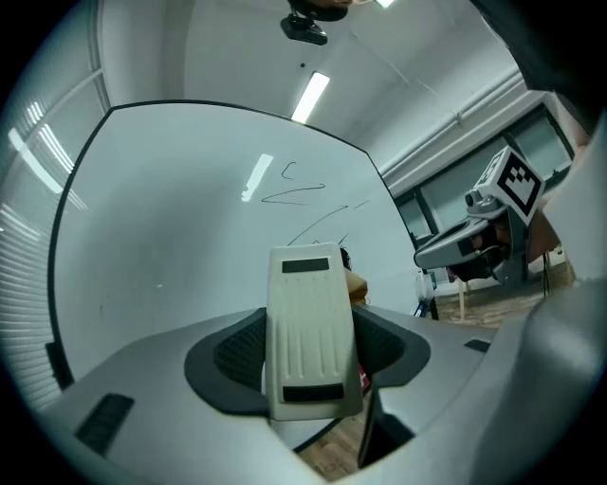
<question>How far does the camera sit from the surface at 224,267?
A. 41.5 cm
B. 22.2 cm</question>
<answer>B</answer>
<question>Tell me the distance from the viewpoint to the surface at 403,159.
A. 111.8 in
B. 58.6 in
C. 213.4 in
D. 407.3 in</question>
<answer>B</answer>
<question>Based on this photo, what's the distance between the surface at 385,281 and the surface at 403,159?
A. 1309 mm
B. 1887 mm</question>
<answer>B</answer>
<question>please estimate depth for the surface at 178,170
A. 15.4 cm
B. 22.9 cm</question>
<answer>B</answer>
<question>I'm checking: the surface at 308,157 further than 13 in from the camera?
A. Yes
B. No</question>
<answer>A</answer>
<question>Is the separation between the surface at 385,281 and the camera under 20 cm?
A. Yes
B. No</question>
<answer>B</answer>
